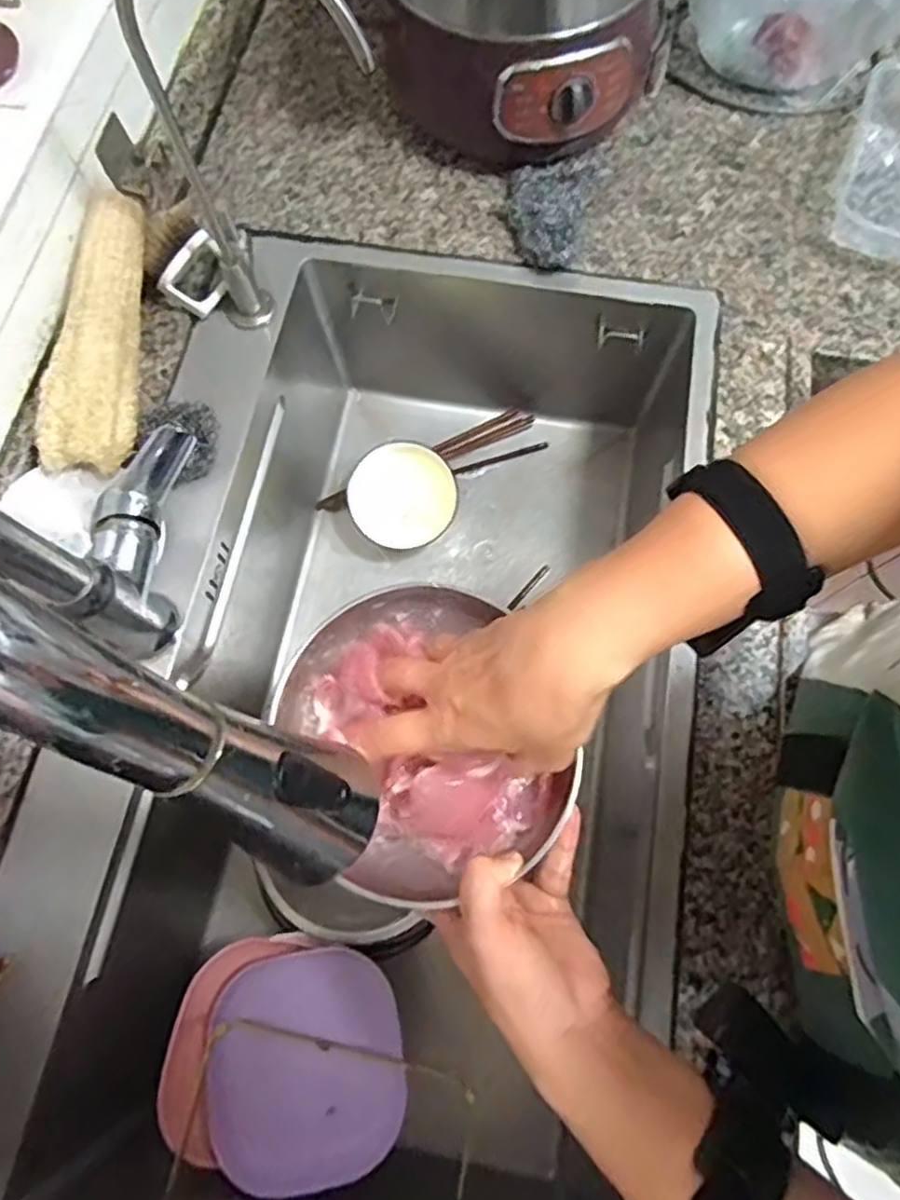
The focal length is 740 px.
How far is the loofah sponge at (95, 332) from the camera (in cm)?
57.3
